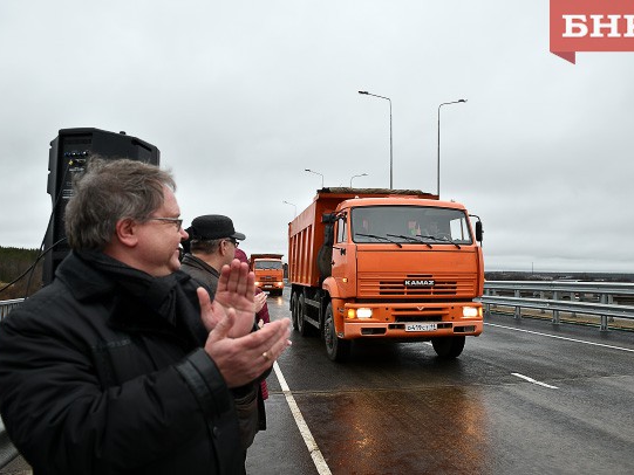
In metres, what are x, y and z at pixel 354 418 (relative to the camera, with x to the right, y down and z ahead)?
(0.40, 1.92, 5.44)

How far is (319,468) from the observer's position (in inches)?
159

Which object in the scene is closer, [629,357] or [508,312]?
[629,357]

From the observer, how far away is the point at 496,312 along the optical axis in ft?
65.4

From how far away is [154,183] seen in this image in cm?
184

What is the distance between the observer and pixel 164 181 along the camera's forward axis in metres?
1.89

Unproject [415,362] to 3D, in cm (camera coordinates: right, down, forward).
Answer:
(173, 219, 903)

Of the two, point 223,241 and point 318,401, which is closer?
point 223,241

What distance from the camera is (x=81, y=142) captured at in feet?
13.5

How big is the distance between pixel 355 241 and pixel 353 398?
266cm

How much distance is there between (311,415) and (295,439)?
80 cm

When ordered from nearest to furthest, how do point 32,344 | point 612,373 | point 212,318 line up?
point 32,344
point 212,318
point 612,373

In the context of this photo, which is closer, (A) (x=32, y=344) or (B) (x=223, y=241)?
(A) (x=32, y=344)

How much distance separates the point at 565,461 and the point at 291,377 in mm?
4333

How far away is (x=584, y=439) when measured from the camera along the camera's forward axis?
4.71 metres

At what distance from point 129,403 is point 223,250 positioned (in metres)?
2.64

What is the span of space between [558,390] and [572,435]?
6.50ft

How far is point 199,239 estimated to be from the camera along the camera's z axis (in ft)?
12.9

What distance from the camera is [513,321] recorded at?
55.6ft

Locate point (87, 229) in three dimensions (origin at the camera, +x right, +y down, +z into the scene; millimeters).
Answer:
(-787, -26, 1743)

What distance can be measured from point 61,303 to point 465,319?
7.38 m

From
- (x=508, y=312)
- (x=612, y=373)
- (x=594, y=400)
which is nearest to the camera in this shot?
(x=594, y=400)

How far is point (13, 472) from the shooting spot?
395cm
